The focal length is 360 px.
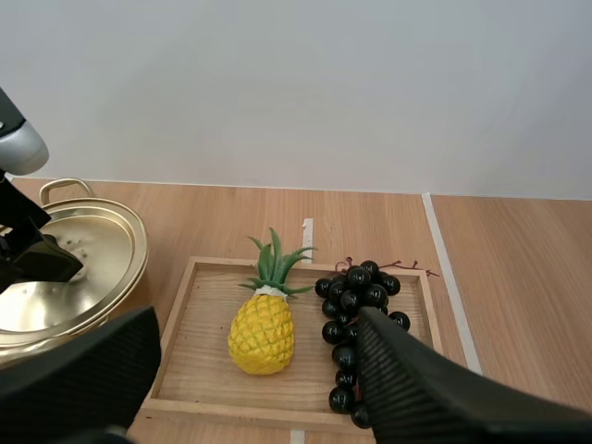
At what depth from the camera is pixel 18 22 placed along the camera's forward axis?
368 mm

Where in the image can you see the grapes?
(352, 314)

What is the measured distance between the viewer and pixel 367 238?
454 millimetres

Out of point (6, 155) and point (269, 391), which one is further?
point (269, 391)

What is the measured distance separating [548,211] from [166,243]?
51.1cm

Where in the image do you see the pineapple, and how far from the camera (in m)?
[261,334], 0.294 m

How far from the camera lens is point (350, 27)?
13.92 inches

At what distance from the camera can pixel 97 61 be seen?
15.51 inches

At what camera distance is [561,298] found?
0.39m

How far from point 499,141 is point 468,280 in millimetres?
179

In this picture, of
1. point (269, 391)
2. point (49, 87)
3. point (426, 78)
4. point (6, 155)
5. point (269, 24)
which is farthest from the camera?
point (49, 87)

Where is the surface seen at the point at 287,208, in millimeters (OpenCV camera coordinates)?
(-18, -23, 490)

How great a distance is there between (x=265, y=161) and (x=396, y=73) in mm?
197

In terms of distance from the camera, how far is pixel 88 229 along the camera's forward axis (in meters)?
0.36

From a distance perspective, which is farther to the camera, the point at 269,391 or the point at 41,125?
the point at 41,125

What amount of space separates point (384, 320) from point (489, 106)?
1.303 feet

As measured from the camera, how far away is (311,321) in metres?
0.37

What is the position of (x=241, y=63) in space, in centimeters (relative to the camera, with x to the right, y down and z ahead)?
(-6.3, -17.6, 38.7)

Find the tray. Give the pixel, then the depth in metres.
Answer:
(177,324), 0.352 metres

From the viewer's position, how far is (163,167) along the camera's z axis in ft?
1.66
